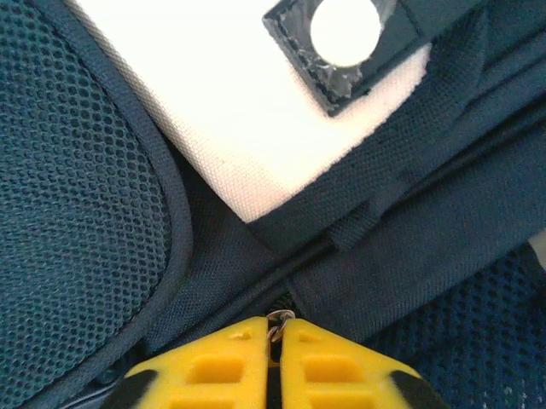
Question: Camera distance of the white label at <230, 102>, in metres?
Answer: Depth: 0.070 m.

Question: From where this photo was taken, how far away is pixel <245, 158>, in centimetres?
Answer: That's 7.3 cm.

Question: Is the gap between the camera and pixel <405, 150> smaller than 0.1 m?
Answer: Yes.

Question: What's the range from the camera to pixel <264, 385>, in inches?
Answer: It's roughly 2.4 in from the lens.

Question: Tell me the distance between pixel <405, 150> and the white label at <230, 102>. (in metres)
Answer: Approximately 0.038 m.

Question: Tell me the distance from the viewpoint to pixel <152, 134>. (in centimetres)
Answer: Looks like 6.8 cm.

